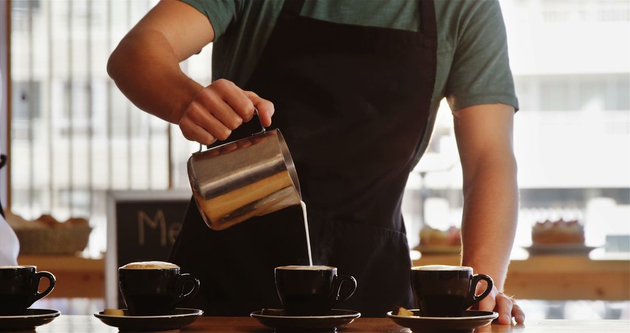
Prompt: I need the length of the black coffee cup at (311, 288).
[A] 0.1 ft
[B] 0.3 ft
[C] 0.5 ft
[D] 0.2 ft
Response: [B]

